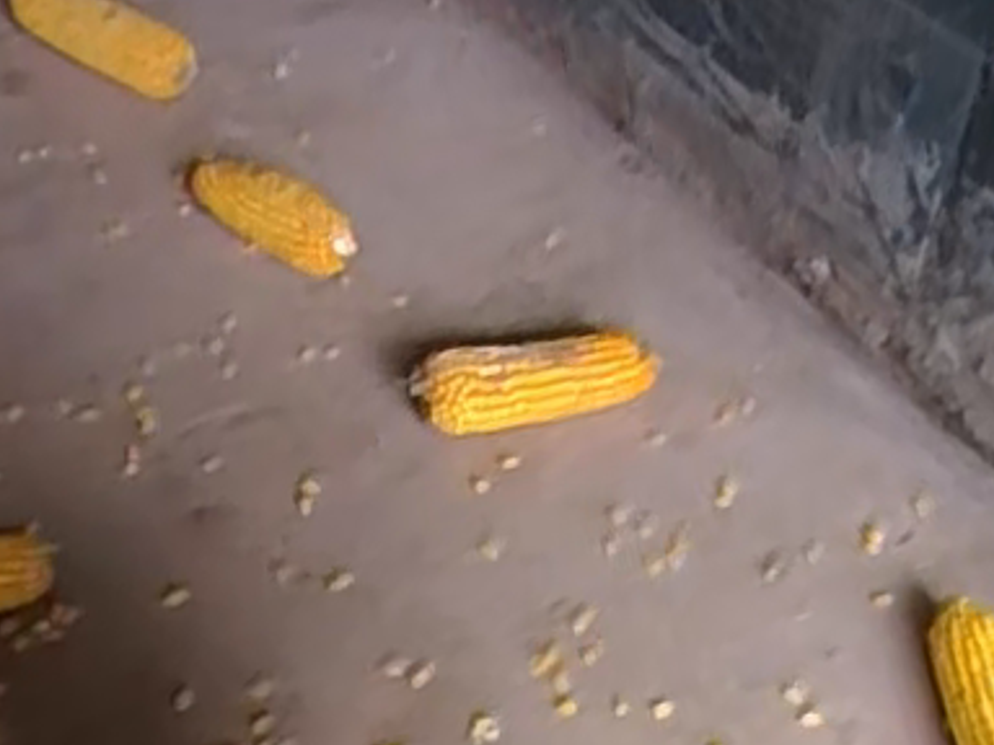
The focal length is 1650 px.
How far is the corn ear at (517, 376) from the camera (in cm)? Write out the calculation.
Opposite edges: (409, 397), (657, 370)
True size ~ 17.2 cm
Size in pixels = sqrt((657 - 409)**2 + (397 - 370)**2) = 249 px
Depth = focal length * true size / size in pixels = 1650 * 17.2 / 249 = 114.0 cm
